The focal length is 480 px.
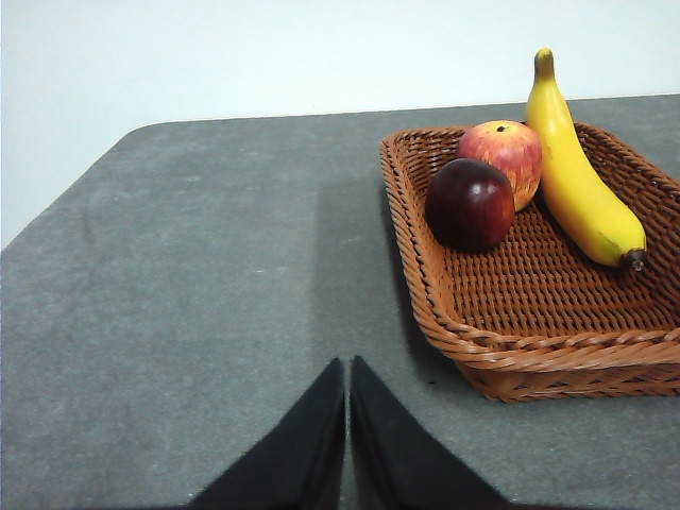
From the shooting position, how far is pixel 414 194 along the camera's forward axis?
15.95 inches

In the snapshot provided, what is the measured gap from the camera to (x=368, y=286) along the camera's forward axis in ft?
1.14

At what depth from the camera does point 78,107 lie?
26.81 inches

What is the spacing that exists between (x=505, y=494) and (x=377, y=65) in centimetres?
58.6

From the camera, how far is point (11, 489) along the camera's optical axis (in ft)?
0.74

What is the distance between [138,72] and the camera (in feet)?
2.17

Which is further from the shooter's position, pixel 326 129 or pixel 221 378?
pixel 326 129

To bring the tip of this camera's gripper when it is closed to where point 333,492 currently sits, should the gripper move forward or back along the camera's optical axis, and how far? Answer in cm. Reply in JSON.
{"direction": "back", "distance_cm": 2.2}

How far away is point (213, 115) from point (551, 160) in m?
0.49

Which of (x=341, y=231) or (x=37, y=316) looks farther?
(x=341, y=231)

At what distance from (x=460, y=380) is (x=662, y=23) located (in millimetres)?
658

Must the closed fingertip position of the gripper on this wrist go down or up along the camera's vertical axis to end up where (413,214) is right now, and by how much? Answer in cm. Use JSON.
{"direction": "up", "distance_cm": 5.6}

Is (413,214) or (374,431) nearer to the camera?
(374,431)

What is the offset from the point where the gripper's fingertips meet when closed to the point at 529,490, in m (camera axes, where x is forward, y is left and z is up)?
(0.094, -0.080, -0.075)

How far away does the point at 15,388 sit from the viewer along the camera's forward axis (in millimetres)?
280

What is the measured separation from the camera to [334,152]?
0.58 meters

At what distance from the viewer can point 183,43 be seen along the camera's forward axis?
0.64 m

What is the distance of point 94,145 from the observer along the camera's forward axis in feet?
2.33

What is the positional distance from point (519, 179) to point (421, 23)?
37.1cm

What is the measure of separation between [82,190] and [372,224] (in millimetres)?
317

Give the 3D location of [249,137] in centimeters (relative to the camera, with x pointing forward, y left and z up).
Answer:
(63.7, 13.0, 15.6)

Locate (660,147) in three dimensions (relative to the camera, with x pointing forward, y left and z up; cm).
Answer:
(53.9, -34.7, 12.1)

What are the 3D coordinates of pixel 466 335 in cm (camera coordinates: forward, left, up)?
(21.1, -5.2, -3.5)

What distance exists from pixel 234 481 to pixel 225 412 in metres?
0.20

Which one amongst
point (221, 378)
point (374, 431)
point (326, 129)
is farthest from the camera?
point (326, 129)

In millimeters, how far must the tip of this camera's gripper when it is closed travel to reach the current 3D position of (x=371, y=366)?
164

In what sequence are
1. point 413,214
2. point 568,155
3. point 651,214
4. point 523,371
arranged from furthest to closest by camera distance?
point 568,155 > point 651,214 > point 413,214 > point 523,371
